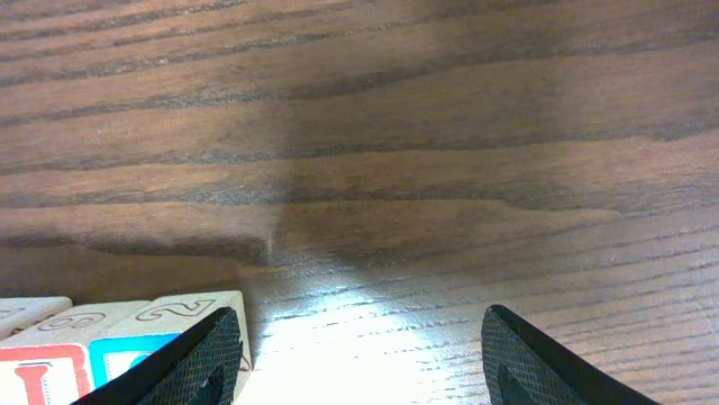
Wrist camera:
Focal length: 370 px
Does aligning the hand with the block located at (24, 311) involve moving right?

no

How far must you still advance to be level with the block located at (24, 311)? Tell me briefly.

Around 1.4 centimeters forward.

